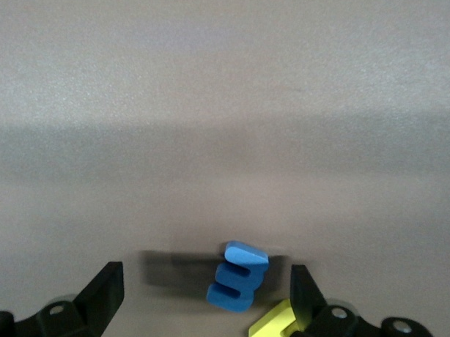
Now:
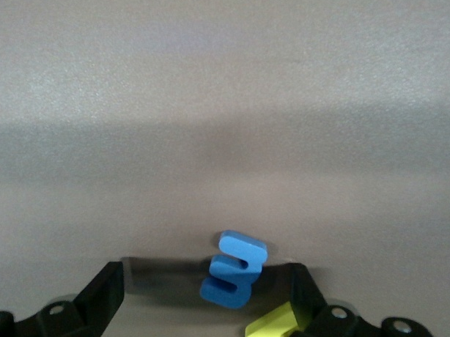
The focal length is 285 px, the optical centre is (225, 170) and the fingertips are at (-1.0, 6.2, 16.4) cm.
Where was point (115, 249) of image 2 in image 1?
[119, 243]
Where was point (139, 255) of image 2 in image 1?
[144, 249]
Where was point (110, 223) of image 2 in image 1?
[115, 219]
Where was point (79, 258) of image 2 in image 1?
[82, 253]
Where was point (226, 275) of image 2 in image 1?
[230, 282]
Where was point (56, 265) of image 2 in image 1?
[59, 259]
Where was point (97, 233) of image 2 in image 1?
[102, 228]
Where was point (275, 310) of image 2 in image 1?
[276, 307]
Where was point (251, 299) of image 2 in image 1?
[253, 302]
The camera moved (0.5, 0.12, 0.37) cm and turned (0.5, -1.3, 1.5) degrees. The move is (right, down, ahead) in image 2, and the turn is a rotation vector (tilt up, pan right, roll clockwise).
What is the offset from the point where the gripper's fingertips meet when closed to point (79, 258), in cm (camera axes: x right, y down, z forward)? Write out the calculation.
In image 1: (82, 253)
Lens distortion: small
Corrected for the turn = (82, 253) rotated by (-0.5, 1.3, -1.5) degrees = (92, 258)
Parallax in x = 92 - 79 = 13 px
Pixels from centre = 92 - 225 = -133 px
Depth = (focal length × move right - pixels from centre × move ahead) / parallax = (285 × 0.5 - (-133) × 0.37) / 13 = (142.5 - (-49.21)) / 13 = 191.71 / 13 = 14.7 cm
Right of the camera = (x - centre x) × depth / focal length = (79 - 225) × 14.7 / 285 = -7.5 cm
Down from the camera = (y - centre y) × depth / focal length = (258 - 170) × 14.7 / 285 = 4.5 cm
From the fingertips = (right, down, depth) - fingertips = (-7.5, 4.5, 14.7) - (-1.0, 6.2, 16.4) = (-6.5, -1.7, -1.7) cm
Would the fingertips close on that exact spot? no
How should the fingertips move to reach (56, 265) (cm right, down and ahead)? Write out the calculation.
In image 1: (59, 259)
Lens distortion: small
Corrected for the turn = (59, 259) rotated by (-0.5, 1.3, -1.5) degrees = (69, 265)
Parallax in x = 69 - 56 = 13 px
Pixels from centre = 69 - 225 = -156 px
Depth = (focal length × move right - pixels from centre × move ahead) / parallax = (285 × 0.5 - (-156) × 0.37) / 13 = (142.5 - (-57.72)) / 13 = 200.22 / 13 = 15.4 cm
Right of the camera = (x - centre x) × depth / focal length = (56 - 225) × 15.4 / 285 = -9.1 cm
Down from the camera = (y - centre y) × depth / focal length = (265 - 170) × 15.4 / 285 = 5.1 cm
From the fingertips = (right, down, depth) - fingertips = (-9.1, 5.1, 15.4) - (-1.0, 6.2, 16.4) = (-8.1, -1.1, -1.0) cm
Would the fingertips close on that exact spot? no
